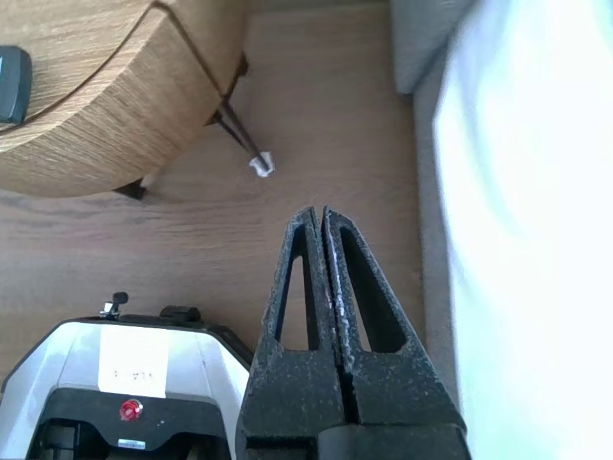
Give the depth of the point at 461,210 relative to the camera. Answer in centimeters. roughly 46 cm
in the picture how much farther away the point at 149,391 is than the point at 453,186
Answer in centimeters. roughly 14 cm
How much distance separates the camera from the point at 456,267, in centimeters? roughly 49 cm
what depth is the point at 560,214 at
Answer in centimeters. roughly 29 cm
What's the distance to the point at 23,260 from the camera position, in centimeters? roughly 95 cm
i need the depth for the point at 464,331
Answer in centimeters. roughly 49 cm
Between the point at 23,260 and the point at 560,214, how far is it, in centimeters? roughly 109 cm
